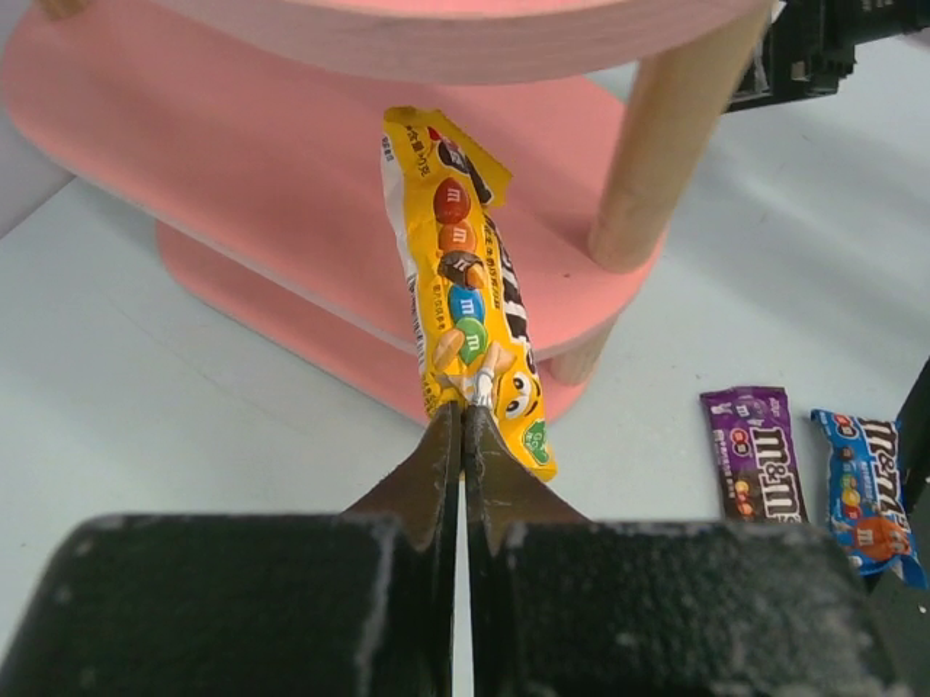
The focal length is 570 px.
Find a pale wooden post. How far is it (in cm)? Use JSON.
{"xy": [666, 138], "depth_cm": 18.3}
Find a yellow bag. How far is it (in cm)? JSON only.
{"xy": [462, 291], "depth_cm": 15.8}
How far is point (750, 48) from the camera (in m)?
0.154
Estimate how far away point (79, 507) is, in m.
0.423
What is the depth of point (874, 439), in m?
0.392
